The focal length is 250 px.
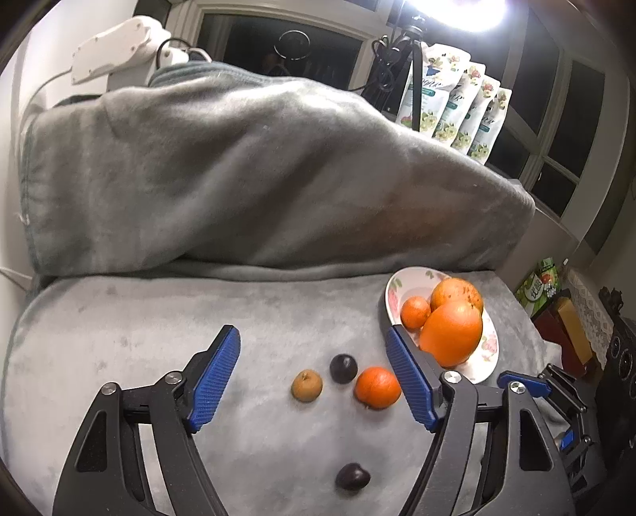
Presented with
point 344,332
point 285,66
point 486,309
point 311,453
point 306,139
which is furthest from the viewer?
point 285,66

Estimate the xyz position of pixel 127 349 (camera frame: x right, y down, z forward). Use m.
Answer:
(-0.169, 0.078, 0.165)

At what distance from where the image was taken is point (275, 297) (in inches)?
10.33

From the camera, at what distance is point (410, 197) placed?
0.844ft

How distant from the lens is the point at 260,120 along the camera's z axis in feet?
0.560

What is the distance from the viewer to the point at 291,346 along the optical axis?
0.729 ft

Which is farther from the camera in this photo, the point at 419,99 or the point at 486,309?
the point at 486,309

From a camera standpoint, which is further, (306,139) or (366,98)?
(366,98)

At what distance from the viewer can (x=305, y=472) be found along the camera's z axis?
135 millimetres

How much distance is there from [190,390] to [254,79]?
0.237 metres

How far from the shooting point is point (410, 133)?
0.226 meters

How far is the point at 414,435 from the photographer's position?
0.560ft

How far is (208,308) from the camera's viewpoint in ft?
0.747

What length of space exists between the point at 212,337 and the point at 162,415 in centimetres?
16.0

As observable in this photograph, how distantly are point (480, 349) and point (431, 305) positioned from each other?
0.094 metres

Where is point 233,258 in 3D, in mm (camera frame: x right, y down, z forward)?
(-93, -6, 272)

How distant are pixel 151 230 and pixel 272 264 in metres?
0.146

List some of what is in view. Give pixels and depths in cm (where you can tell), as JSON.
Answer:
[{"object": "brown fruit", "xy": [306, 385], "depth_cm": 17.8}, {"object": "floral plate", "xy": [490, 351], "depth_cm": 23.7}, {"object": "blanket-covered backrest", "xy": [247, 178], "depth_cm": 19.4}, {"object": "speaker", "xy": [617, 377]}, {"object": "small tangerine", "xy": [414, 312], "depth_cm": 25.1}]
